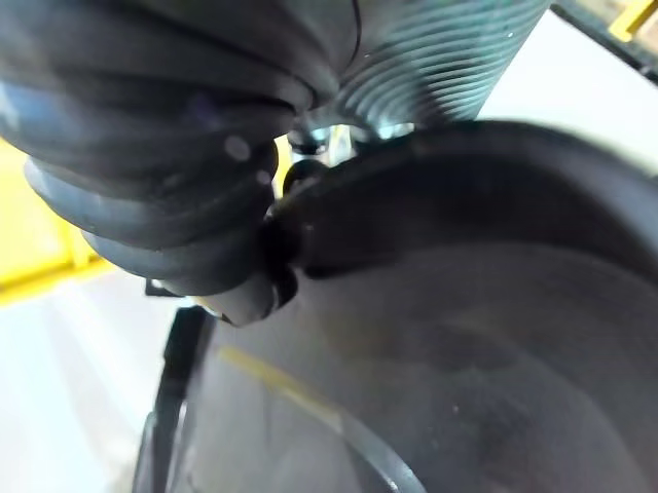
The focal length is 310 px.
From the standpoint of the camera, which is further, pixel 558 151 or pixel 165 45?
pixel 558 151

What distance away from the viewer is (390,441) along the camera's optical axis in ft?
0.351

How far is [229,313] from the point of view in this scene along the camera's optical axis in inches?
3.68

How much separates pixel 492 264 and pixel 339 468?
88mm

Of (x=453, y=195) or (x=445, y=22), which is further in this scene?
(x=453, y=195)

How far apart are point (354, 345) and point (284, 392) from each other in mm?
37

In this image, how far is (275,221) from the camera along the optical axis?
103 millimetres

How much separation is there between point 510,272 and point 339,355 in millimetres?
67

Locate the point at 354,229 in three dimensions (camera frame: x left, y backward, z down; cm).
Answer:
(-1.1, -10.2, -1.0)

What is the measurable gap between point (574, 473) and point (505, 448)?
2.3cm

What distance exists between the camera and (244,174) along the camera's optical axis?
63 millimetres

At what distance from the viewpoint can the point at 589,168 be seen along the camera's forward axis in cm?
8.2

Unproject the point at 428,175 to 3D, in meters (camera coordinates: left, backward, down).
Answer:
(-0.032, -0.093, -0.025)

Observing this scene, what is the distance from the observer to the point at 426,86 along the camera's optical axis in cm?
8.0

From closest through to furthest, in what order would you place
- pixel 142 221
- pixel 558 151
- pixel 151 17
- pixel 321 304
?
pixel 151 17 < pixel 142 221 < pixel 558 151 < pixel 321 304

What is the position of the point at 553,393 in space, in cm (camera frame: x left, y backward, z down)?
(-7.8, -10.4, 4.5)

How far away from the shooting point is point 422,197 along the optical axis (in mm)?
96

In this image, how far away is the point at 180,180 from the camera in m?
0.056

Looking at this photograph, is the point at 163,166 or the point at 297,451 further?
the point at 297,451

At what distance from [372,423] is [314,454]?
0.028 meters

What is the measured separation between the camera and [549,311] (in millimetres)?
95

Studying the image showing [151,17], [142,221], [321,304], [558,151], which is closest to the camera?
[151,17]

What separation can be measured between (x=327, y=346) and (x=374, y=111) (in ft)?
0.283
